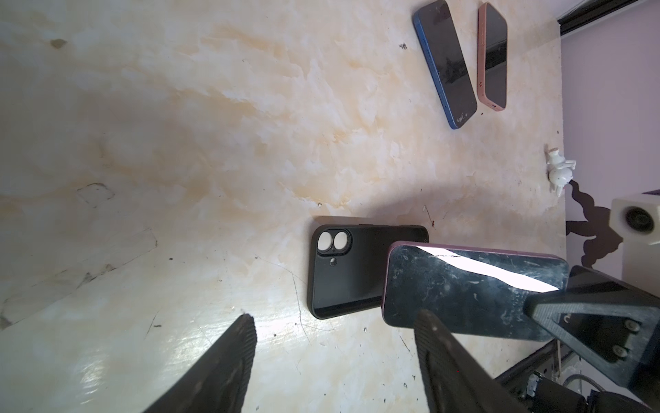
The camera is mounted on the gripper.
Left or right: where is the dark phone at [477, 304] relative to the jaws?
Right
how far do I still have to push forward to be even with the dark phone at [477, 304]
7.0 centimeters
